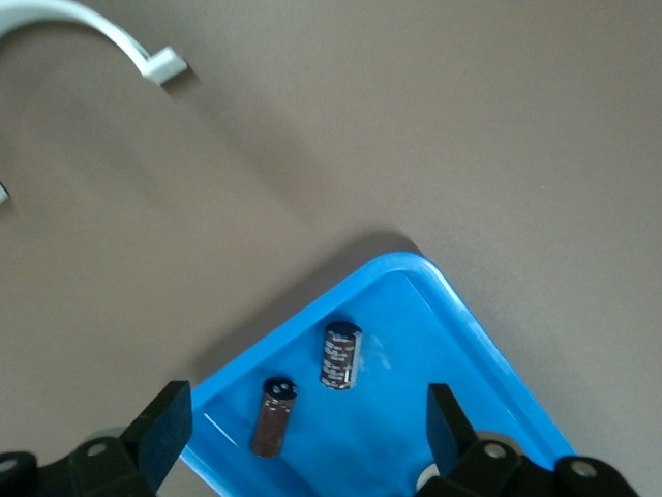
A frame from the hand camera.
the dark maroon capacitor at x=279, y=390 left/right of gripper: Left
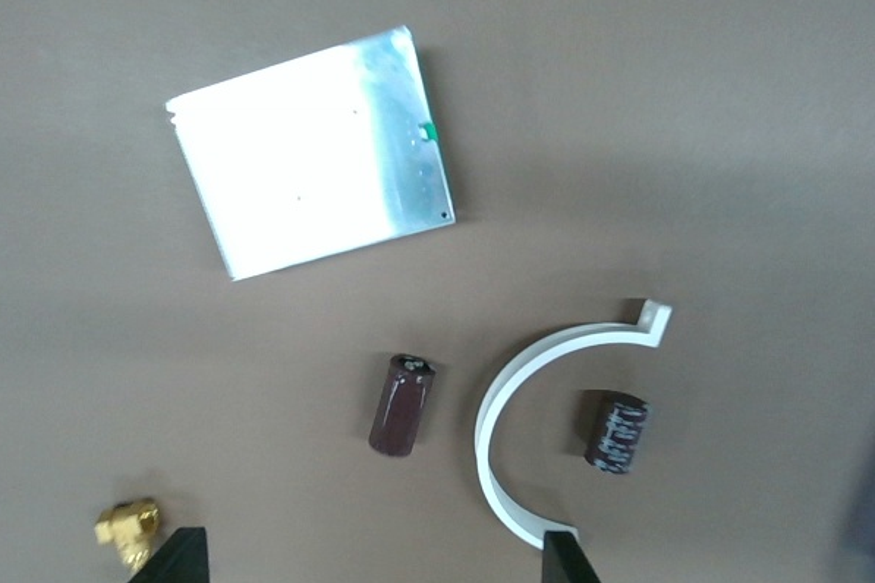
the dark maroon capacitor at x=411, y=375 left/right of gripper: Right
